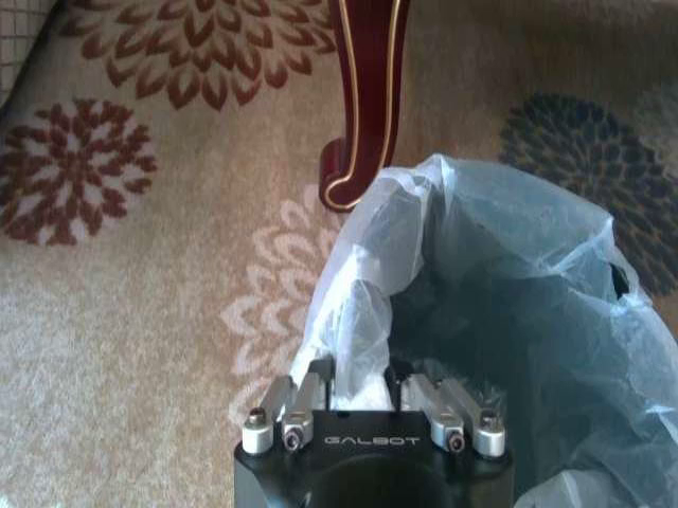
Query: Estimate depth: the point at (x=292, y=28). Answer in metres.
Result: roughly 0.789 metres
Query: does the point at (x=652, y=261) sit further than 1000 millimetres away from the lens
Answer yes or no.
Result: no
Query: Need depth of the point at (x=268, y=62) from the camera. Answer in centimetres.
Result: roughly 73.0 centimetres
